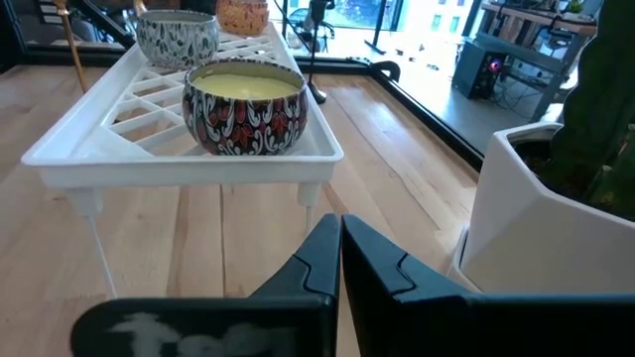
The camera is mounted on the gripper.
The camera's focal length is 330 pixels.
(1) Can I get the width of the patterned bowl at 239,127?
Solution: 5.8 cm
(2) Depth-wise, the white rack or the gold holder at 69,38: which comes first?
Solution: the white rack
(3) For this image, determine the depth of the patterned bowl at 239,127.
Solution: 14.5 cm
